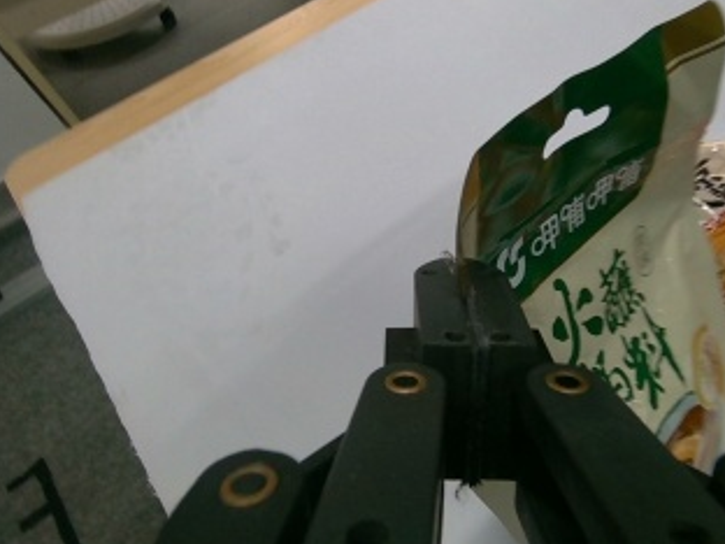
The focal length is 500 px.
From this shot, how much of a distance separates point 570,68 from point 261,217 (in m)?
0.248

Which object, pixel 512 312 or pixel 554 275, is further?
pixel 554 275

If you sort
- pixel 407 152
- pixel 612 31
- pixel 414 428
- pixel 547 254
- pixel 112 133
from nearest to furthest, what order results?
pixel 414 428
pixel 547 254
pixel 407 152
pixel 612 31
pixel 112 133

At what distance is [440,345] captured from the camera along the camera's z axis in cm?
8.0

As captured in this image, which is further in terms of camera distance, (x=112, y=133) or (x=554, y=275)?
(x=112, y=133)

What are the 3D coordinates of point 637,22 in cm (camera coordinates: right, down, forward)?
(21.6, -19.7, 37.6)

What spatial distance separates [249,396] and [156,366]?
60mm

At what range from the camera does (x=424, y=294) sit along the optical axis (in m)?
0.100

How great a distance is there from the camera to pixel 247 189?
349 mm

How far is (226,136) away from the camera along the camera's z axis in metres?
0.386

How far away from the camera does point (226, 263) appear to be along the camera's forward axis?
0.315m

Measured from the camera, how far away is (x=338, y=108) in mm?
381

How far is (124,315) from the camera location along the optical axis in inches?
12.11

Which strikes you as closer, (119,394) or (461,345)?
(461,345)

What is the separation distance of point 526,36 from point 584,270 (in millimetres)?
317

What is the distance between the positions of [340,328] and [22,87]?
4.355 feet

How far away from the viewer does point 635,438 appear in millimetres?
58

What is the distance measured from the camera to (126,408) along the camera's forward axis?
0.896 feet

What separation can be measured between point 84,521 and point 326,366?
92.0 centimetres

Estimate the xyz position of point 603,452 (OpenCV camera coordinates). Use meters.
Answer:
(0.028, 0.021, 0.056)

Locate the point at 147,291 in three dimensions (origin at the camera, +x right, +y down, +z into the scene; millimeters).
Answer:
(-129, 12, 315)

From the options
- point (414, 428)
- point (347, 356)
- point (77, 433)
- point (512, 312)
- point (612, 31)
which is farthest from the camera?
point (77, 433)

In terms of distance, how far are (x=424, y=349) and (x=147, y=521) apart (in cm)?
101.6
